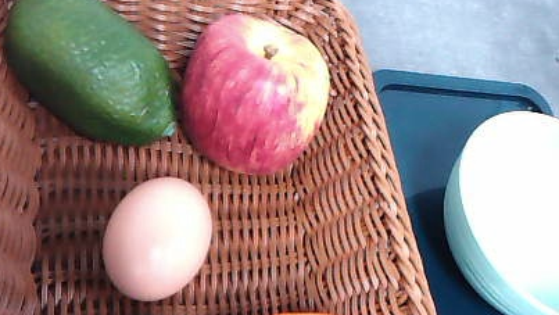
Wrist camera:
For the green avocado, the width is six centimetres.
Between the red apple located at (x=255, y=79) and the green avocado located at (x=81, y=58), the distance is eight centimetres.
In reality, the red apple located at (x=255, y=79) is seven centimetres wide.
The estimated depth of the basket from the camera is twenty-six centimetres.
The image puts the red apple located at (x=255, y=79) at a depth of twenty-nine centimetres.
